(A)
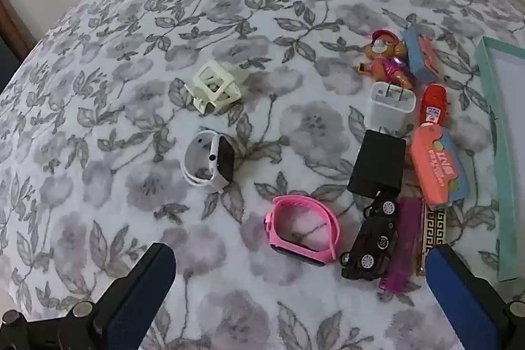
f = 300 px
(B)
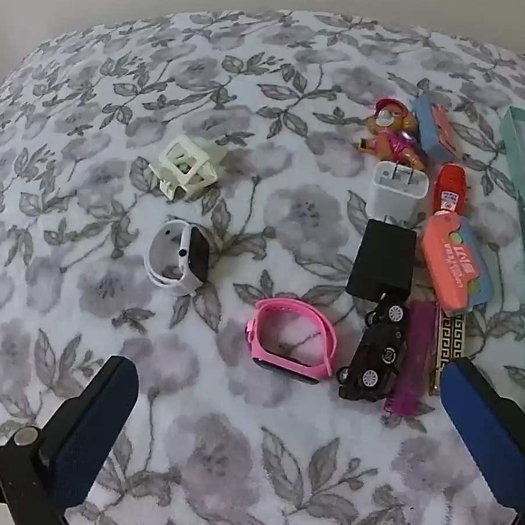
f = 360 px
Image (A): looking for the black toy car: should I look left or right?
right
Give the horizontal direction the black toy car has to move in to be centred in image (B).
left
